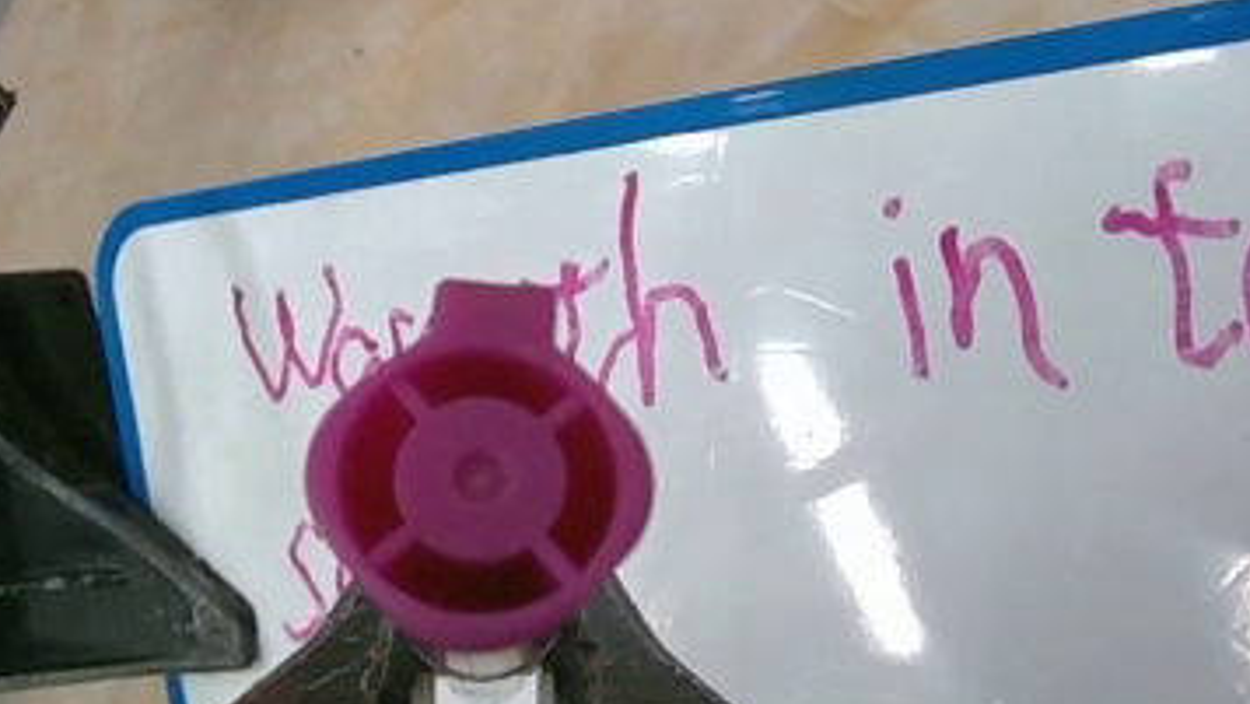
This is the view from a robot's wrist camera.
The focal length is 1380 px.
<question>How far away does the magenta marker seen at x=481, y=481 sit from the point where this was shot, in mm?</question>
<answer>Depth: 77 mm.</answer>
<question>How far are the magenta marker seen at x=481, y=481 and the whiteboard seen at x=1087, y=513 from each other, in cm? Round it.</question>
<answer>Roughly 14 cm.</answer>
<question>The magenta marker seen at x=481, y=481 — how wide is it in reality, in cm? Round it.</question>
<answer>Best guess: 2 cm.</answer>
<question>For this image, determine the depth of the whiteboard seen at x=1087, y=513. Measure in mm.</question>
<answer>Close to 195 mm.</answer>
